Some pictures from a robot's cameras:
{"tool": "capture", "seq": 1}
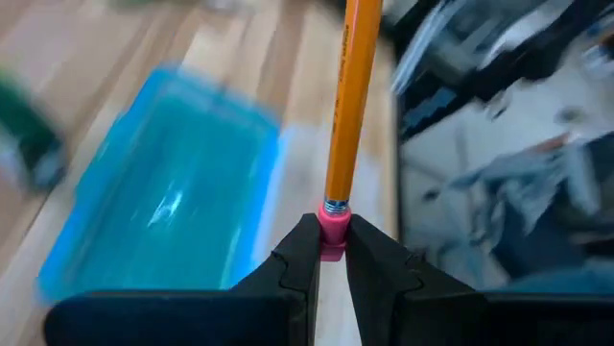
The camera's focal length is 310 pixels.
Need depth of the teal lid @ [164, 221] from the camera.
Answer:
approximately 0.278 m
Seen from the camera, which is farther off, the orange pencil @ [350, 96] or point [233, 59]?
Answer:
point [233, 59]
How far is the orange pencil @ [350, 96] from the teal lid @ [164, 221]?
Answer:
approximately 0.250 m
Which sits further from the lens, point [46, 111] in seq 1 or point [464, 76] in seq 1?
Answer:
point [464, 76] in seq 1
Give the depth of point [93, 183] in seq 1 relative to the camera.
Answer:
approximately 0.261 m
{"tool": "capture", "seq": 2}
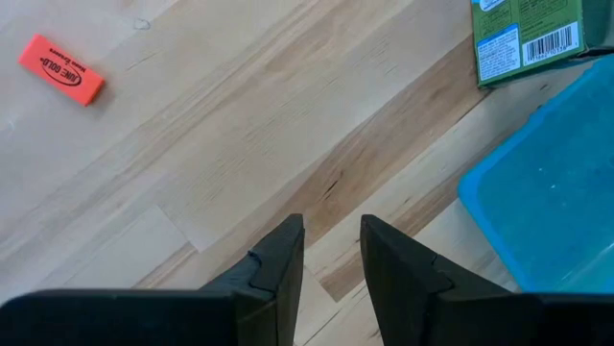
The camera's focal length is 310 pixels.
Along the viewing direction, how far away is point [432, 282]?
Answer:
approximately 0.062 m
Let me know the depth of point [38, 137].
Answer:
approximately 0.192 m
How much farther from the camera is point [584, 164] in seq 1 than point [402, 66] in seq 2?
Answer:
0.871 m
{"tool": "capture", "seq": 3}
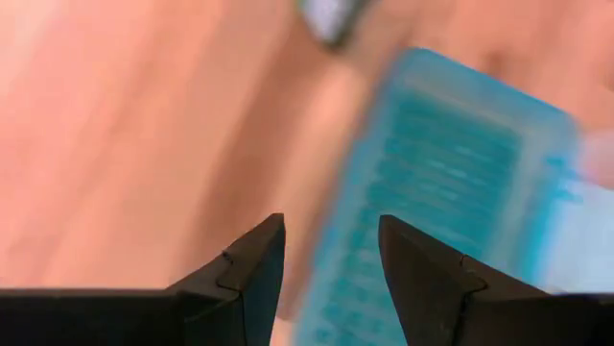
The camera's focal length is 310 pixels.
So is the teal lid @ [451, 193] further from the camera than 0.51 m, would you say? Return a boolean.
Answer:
false
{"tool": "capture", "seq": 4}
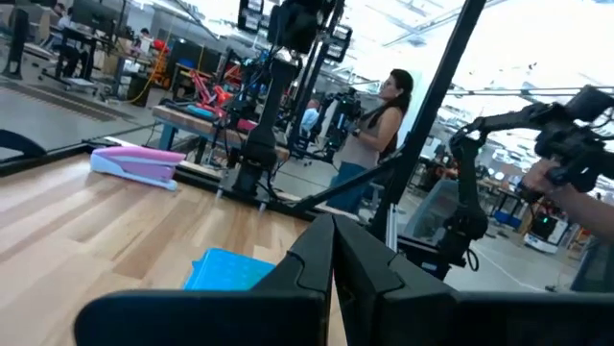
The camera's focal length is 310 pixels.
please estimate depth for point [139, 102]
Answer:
approximately 4.493 m
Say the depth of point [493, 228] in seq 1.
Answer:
approximately 1.254 m
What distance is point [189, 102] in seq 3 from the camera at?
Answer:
approximately 0.207 m
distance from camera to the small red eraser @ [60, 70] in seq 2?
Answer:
approximately 0.188 m
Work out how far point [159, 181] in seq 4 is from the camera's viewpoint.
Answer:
approximately 0.675 m
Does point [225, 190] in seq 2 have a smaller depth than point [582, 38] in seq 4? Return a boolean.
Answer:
true
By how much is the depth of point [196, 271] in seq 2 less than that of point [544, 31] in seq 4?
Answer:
3.694 m
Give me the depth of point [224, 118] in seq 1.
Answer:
approximately 0.352 m
